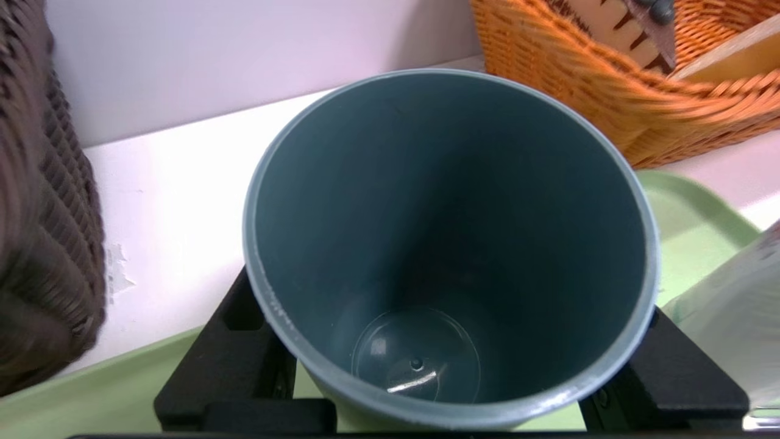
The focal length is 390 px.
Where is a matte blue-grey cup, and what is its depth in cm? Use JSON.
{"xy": [451, 239], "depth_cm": 12.5}
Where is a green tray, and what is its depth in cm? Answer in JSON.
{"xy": [93, 401], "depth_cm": 16.2}
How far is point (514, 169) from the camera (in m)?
0.096
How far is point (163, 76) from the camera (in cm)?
24.8
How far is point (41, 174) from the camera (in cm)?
11.7
